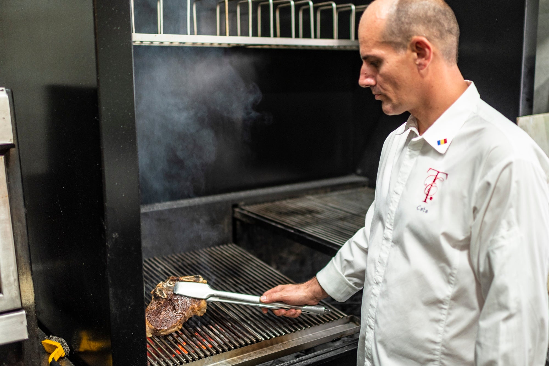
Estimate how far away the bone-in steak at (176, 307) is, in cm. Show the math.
Endpoints: (170, 276), (170, 333)
Physical span ≈ 18.5 cm
Span in pixels = 333 − 276 = 57 px
Focal length ≈ 500 px
Distance = focal length × physical span / span in pixels = 500 × 18.5 / 57 = 162.3 cm
